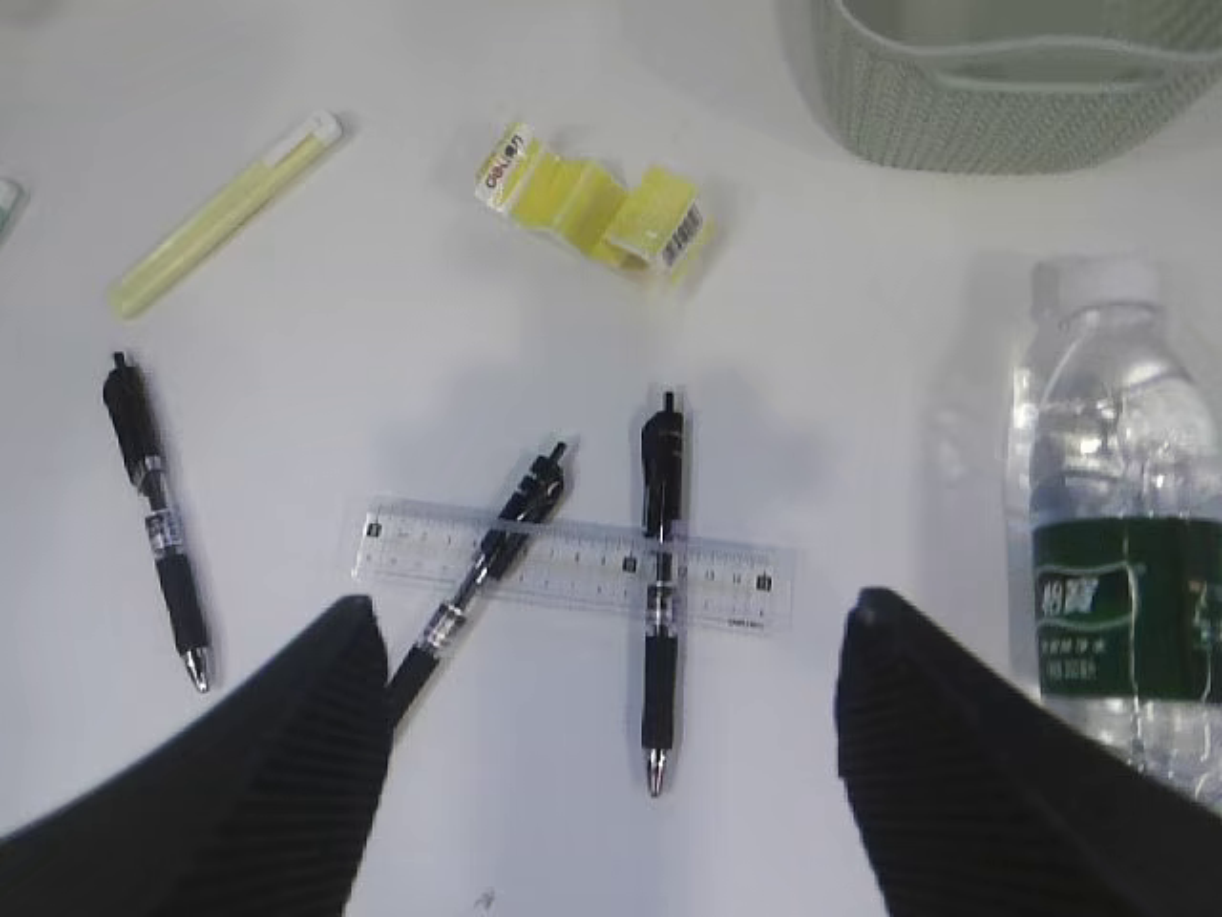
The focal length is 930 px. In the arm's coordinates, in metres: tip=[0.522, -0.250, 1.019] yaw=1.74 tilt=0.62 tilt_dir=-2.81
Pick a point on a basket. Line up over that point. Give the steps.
Basket: at (999, 86)
Going straight down, the gripper lands at: (665, 604)
Gap right in the image ≈ 0.115 m
Gap up in the image ≈ 0.168 m
Image right, in the arm's axes = (cos(yaw), sin(yaw)) = (cos(1.74), sin(1.74)) = (-0.168, 0.986)
Image up, in the arm's axes = (-sin(yaw), cos(yaw)) = (-0.986, -0.168)
Move = gap right × image right + gap up × image up = 0.115 × (-0.168, 0.986) + 0.168 × (-0.986, -0.168) = (-0.185, 0.085) m
Goal = tip + move = (0.522, -0.250) + (-0.185, 0.085) = (0.337, -0.165) m
Distance to move = √((-0.185)² + 0.085²) = 0.204 m
Lined up already (within 0.02 m)? 0.204 ≥ 0.02, so no
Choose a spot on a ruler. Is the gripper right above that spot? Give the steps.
Ruler: at (579, 564)
Going straight down, the gripper lands at: (665, 604)
Gap right in the image ≈ -0.033 m
Gap up in the image ≈ 0.016 m
Image right, in the arm's axes = (cos(yaw), sin(yaw)) = (cos(1.74), sin(1.74)) = (-0.168, 0.986)
Image up, in the arm's axes = (-sin(yaw), cos(yaw)) = (-0.986, -0.168)
Move = gap right × image right + gap up × image up = -0.033 × (-0.168, 0.986) + 0.016 × (-0.986, -0.168) = (-0.010, -0.035) m
Goal = tip + move = (0.522, -0.250) + (-0.010, -0.035) = (0.512, -0.285) m
Distance to move = √((-0.010)² + (-0.035)²) = 0.036 m
Lined up (within 0.02 m)? 0.036 ≥ 0.02, so no
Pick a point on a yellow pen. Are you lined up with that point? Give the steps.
Yellow pen: at (302, 144)
Going straight down, the gripper lands at: (665, 604)
Gap right in the image ≈ -0.157 m
Gap up in the image ≈ 0.201 m
Image right, in the arm's axes = (cos(yaw), sin(yaw)) = (cos(1.74), sin(1.74)) = (-0.168, 0.986)
Image up, in the arm's axes = (-sin(yaw), cos(yaw)) = (-0.986, -0.168)
Move = gap right × image right + gap up × image up = -0.157 × (-0.168, 0.986) + 0.201 × (-0.986, -0.168) = (-0.172, -0.189) m
Goal = tip + move = (0.522, -0.250) + (-0.172, -0.189) = (0.350, -0.439) m
Distance to move = √((-0.172)² + (-0.189)²) = 0.256 m
Lined up (within 0.02 m)? 0.256 ≥ 0.02, so no
